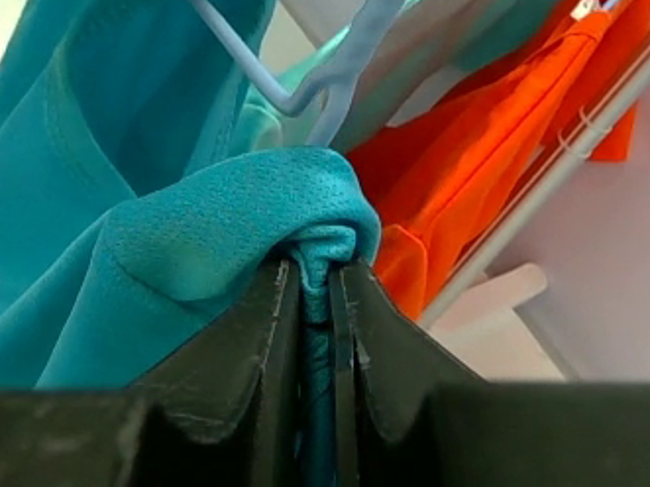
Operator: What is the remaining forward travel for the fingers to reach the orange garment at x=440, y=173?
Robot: I'd say 14.1 cm.
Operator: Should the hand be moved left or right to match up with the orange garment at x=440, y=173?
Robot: Right!
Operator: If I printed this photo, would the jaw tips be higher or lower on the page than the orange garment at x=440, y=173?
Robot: In the photo, the jaw tips appear lower than the orange garment at x=440, y=173.
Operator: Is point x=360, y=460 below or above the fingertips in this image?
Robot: In the image, point x=360, y=460 is below the fingertips.
